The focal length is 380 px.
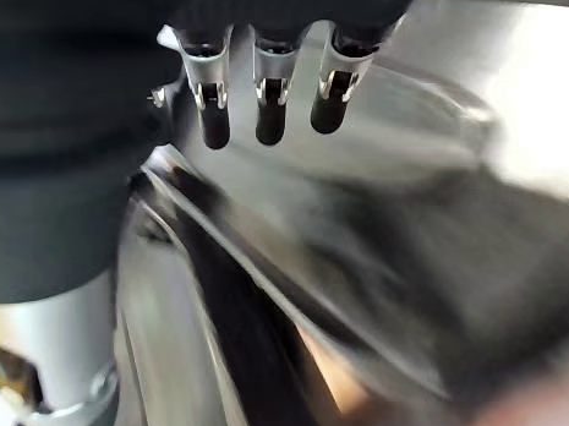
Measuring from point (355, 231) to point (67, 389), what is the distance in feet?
0.443

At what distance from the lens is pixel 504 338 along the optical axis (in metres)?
0.132

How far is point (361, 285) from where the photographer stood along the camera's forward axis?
6.95 inches

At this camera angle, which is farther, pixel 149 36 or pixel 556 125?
pixel 556 125

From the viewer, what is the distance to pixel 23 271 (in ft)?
0.209

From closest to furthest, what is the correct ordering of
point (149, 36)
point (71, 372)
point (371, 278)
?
point (149, 36) → point (71, 372) → point (371, 278)

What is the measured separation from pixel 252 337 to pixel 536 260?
0.115m

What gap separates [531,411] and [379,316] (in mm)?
56

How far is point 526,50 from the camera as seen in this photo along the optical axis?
0.571ft

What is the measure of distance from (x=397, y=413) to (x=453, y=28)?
170mm

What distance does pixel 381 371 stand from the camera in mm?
151

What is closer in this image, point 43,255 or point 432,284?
point 43,255

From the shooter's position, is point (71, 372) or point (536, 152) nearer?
point (71, 372)

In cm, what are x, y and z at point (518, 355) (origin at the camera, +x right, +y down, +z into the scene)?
(7.1, 4.4, 12.8)

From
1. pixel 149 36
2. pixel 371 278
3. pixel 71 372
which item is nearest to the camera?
pixel 149 36

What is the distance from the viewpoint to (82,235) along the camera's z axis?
2.47 inches

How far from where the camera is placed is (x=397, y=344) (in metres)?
0.155

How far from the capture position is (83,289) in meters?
0.073

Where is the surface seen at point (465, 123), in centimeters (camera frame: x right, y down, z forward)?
(7.9, -4.0, 17.9)

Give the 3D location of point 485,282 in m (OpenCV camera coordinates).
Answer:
(0.070, 0.024, 0.145)

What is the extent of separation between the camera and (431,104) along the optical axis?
0.190 metres

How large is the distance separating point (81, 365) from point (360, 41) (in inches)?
4.16

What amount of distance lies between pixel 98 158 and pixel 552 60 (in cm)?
18.5
